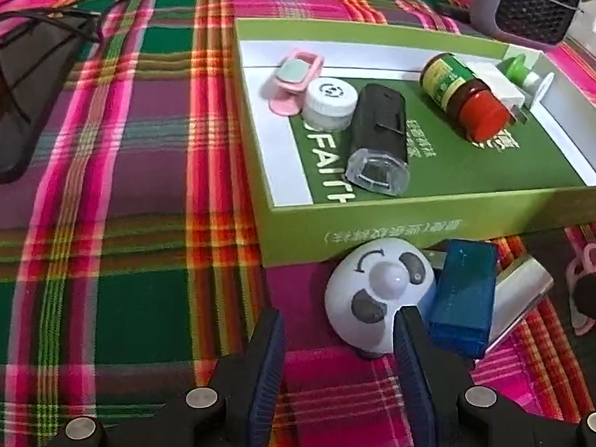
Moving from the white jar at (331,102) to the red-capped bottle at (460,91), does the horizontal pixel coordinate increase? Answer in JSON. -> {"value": "yes"}
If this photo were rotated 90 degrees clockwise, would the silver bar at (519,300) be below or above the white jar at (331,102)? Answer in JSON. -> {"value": "below"}
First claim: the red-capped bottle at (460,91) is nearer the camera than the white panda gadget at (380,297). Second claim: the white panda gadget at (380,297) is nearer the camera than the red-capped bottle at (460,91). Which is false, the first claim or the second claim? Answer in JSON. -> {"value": "the first claim"}
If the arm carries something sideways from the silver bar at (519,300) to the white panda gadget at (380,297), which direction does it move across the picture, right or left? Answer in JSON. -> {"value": "left"}
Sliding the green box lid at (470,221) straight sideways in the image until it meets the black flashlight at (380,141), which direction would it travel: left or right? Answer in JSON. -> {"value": "left"}
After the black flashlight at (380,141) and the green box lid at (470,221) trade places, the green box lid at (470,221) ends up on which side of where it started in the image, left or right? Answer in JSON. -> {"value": "left"}
